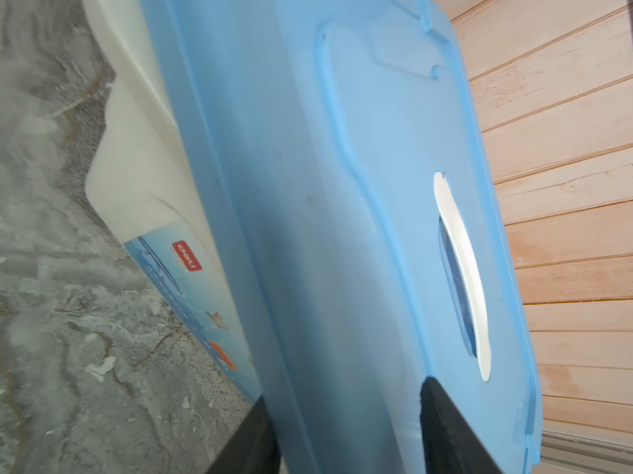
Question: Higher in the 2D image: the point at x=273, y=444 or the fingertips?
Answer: the fingertips

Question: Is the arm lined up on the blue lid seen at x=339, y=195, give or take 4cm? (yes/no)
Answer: no

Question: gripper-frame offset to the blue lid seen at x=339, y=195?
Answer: left by 0.3cm; up by 5.3cm; forward by 2.7cm

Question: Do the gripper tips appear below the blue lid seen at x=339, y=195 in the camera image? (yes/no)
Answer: yes

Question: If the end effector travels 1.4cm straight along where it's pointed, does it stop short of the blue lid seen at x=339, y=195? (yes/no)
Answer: yes

